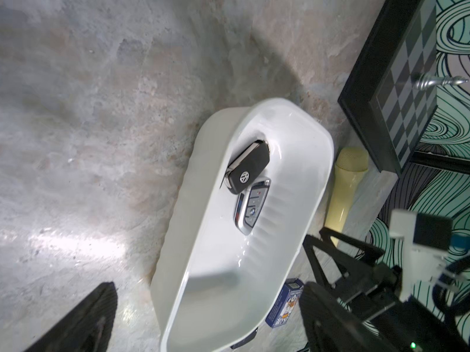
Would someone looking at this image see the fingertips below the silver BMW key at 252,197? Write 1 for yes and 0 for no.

1.

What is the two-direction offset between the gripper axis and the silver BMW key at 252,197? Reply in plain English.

The in-plane displacement from the gripper axis to the silver BMW key at 252,197 amounts to 55 mm to the right and 39 mm down.

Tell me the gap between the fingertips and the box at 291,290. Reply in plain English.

Measured at the fingertips, my distance to the box at 291,290 is 390 mm.

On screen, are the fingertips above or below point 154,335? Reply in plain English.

The fingertips appear above point 154,335 in the image.

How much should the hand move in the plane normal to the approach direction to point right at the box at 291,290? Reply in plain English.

In the gripper frame, pointing the fingers straight at the box at 291,290 calls for a shift of 174 mm to the right and 285 mm down.

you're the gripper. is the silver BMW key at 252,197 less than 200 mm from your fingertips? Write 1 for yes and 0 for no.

1

